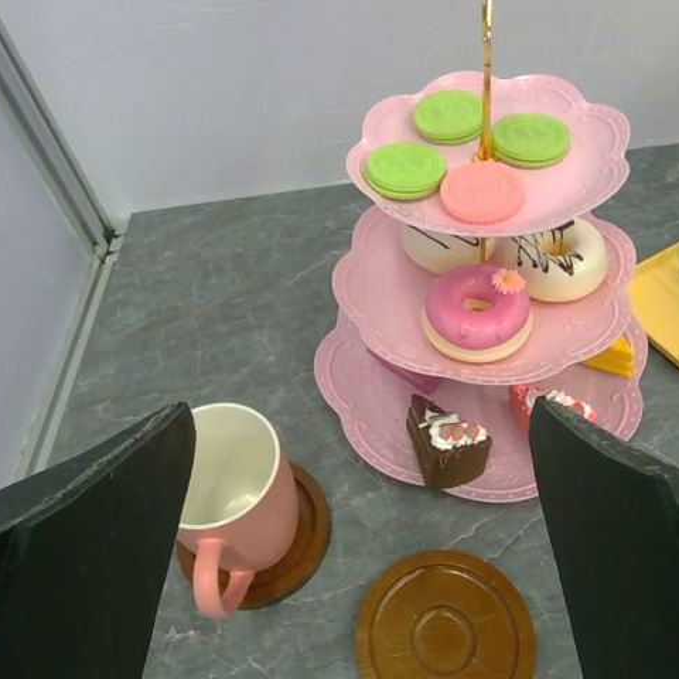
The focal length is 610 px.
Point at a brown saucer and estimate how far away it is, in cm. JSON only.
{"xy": [311, 531], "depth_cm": 42.5}
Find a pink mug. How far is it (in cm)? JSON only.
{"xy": [236, 487], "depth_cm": 43.1}
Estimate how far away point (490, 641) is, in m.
0.366
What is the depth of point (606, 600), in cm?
10.3
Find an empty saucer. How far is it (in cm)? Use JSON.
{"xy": [444, 624], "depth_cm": 37.8}
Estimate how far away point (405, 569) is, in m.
0.399
